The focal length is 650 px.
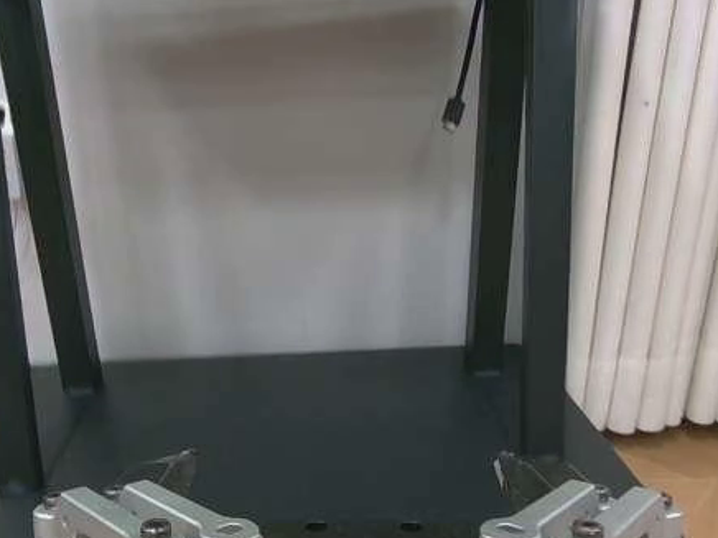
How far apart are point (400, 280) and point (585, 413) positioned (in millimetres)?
302

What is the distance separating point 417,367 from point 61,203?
0.49 meters

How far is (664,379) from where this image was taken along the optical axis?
0.82m

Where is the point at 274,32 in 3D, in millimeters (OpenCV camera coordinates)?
(-107, -296, 823)

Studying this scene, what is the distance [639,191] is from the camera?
757 mm

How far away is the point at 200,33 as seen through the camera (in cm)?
81.8

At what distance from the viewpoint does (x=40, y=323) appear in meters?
0.92

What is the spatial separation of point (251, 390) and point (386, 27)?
489 millimetres

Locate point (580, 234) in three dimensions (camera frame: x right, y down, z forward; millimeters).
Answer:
(259, -40, 780)

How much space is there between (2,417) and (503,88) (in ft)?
2.08

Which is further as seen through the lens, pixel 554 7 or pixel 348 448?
pixel 348 448

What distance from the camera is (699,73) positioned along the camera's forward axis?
28.45 inches

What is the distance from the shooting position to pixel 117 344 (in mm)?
933

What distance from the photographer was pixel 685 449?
2.759 ft

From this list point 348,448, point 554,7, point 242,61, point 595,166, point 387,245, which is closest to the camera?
point 554,7

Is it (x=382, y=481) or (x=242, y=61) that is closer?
(x=382, y=481)

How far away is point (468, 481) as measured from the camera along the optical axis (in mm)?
636

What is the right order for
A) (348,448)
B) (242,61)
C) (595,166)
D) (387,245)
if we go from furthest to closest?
(387,245), (242,61), (595,166), (348,448)

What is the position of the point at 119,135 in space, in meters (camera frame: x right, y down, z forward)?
(-0.318, -0.177, 0.849)

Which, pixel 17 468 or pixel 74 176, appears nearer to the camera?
pixel 17 468

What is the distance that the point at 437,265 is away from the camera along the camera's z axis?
929mm

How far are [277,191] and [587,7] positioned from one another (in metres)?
0.43

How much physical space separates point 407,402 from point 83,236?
1.646ft
